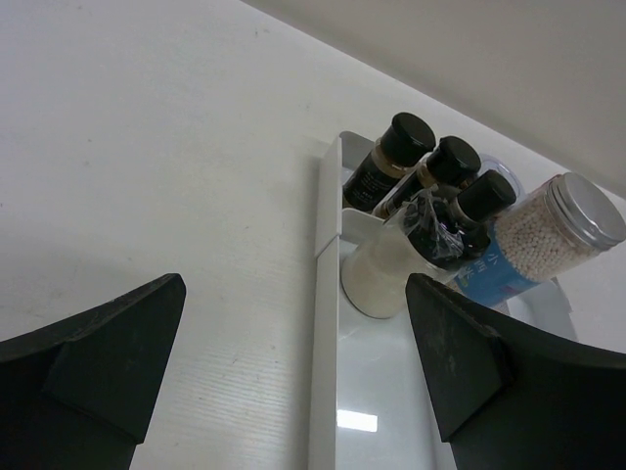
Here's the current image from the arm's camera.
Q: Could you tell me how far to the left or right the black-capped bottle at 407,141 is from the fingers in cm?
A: 8.3 cm right
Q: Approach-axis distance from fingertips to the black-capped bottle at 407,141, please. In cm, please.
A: about 16.4 cm
